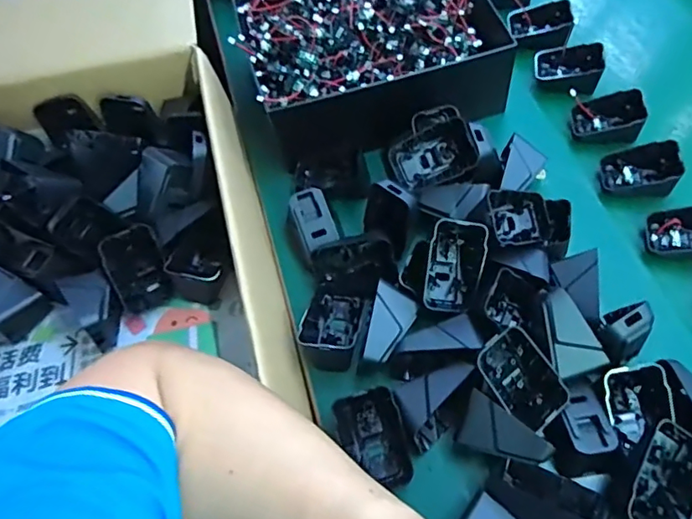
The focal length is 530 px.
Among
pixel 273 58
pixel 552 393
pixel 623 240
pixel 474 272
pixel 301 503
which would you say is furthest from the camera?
pixel 273 58

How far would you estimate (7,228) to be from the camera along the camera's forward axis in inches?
20.08

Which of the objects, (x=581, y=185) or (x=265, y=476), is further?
(x=581, y=185)

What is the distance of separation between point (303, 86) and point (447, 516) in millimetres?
369

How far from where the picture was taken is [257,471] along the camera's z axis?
25.9 cm

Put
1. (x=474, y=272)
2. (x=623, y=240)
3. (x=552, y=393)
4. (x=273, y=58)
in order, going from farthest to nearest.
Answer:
(x=273, y=58), (x=623, y=240), (x=474, y=272), (x=552, y=393)

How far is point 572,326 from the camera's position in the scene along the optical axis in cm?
36.4

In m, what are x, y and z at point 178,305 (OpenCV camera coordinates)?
(-0.141, 0.039, 0.480)

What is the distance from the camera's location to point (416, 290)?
1.370 feet

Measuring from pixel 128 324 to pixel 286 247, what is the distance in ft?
0.47

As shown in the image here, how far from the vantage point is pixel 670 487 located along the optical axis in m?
0.34

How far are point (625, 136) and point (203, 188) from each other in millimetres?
406

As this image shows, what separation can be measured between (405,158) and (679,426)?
29.0 centimetres

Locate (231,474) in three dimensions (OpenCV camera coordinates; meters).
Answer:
(-0.052, 0.100, 0.261)

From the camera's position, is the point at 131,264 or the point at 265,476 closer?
the point at 265,476

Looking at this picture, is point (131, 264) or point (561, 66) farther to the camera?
point (561, 66)

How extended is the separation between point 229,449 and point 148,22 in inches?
22.57

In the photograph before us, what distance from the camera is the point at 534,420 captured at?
1.203ft

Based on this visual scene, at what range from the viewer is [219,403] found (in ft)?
0.91

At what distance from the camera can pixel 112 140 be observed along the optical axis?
0.52 meters

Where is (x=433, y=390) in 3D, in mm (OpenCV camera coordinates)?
(62, 91, 371)

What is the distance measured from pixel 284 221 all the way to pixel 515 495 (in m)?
0.30

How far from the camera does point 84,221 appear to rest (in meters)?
0.49
